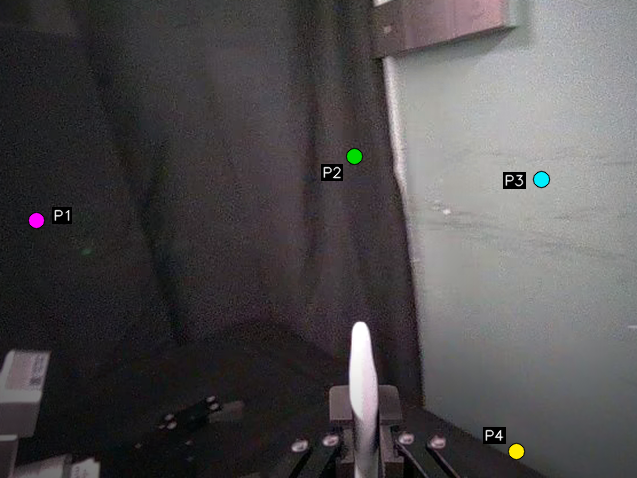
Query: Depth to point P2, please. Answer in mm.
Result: About 879 millimeters.
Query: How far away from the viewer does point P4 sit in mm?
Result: About 873 millimeters.
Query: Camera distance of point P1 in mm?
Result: About 703 millimeters.
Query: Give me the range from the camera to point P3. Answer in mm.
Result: About 684 millimeters.
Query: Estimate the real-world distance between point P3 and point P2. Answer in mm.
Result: About 344 millimeters.
